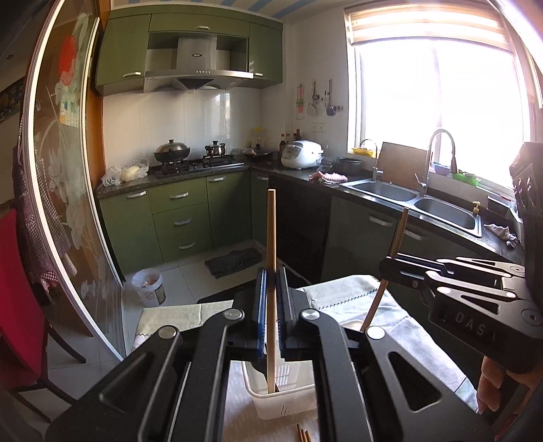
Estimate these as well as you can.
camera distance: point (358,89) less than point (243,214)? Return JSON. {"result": true}
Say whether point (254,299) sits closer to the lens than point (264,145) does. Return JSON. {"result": true}
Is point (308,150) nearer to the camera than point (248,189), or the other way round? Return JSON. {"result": "point (308,150)"}
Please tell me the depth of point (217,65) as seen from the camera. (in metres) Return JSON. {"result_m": 1.67}
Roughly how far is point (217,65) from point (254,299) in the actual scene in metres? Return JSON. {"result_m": 2.36}
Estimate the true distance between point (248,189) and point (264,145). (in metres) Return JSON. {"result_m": 0.69}
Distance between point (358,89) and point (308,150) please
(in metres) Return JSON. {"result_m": 0.71}
